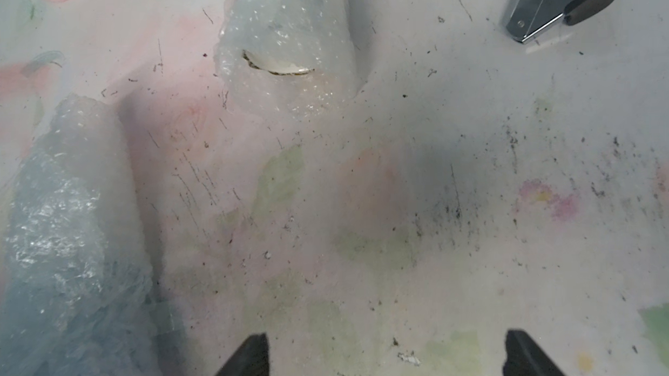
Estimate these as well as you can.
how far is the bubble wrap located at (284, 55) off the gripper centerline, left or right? 4.8 cm to the left, more or less.
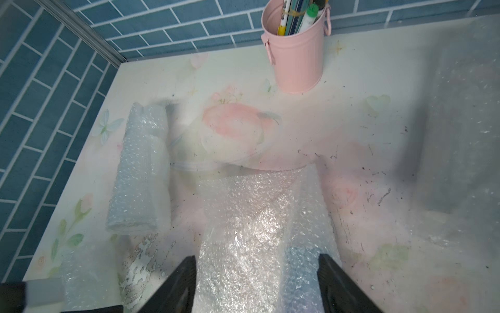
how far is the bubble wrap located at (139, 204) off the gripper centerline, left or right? 18.2 cm to the left, more or less.
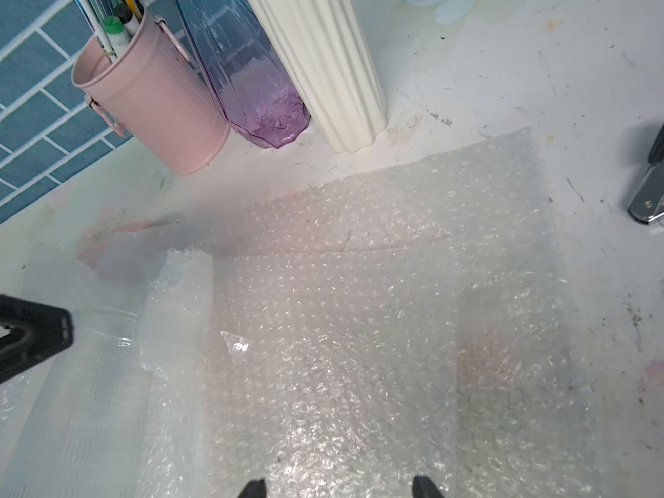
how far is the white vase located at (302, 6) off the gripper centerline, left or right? 1.8 cm to the left, more or less.
